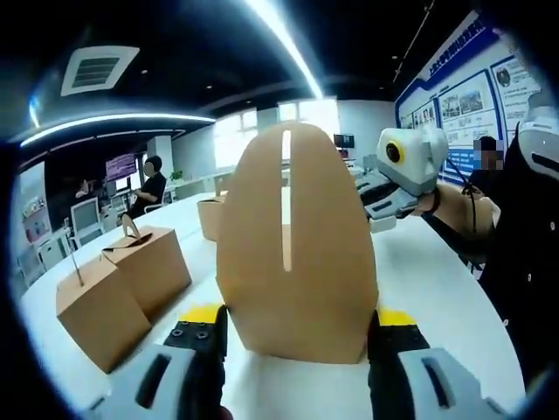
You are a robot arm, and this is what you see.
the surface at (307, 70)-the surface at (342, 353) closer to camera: the surface at (342, 353)
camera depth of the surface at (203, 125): 179.8 inches
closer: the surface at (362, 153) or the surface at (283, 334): the surface at (283, 334)
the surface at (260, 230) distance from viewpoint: 3.4 inches
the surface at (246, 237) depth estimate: 3.5 inches
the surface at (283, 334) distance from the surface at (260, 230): 2.8 inches
